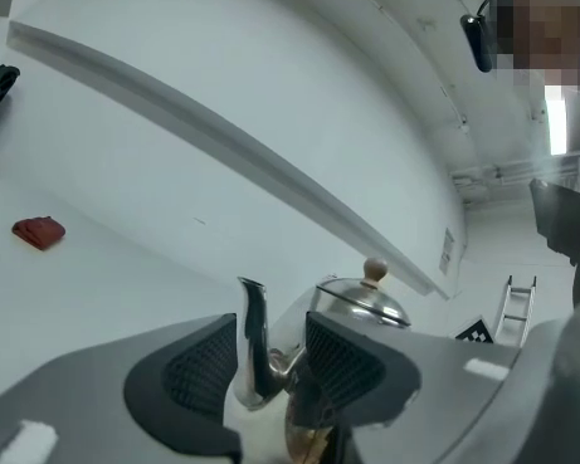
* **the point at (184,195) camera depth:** 881 mm.
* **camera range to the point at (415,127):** 1717 mm.
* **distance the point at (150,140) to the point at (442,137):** 2861 mm.
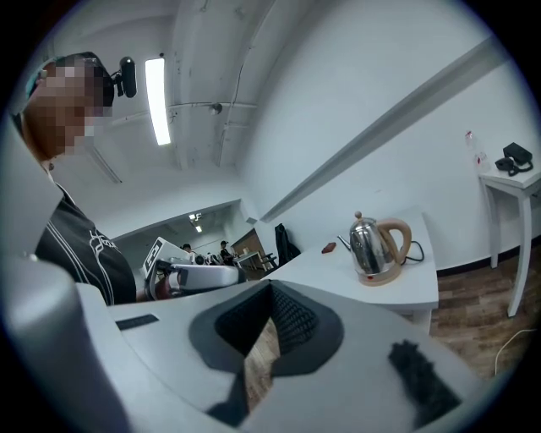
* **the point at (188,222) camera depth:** 4944 mm.
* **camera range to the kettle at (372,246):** 314 mm.
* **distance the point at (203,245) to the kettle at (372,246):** 5739 mm.
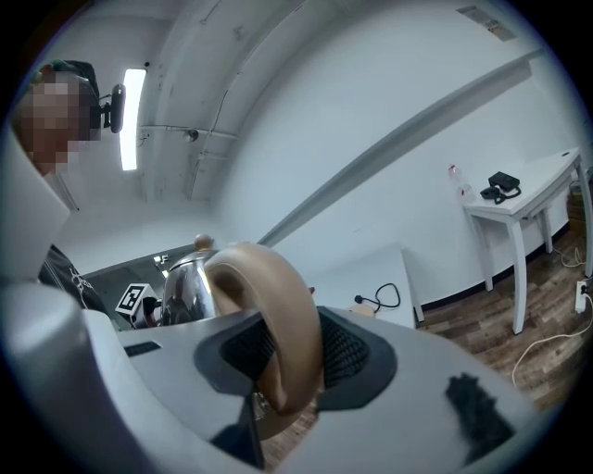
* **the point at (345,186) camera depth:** 1187 mm.
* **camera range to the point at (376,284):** 569 mm.
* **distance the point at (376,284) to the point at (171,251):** 2983 mm.
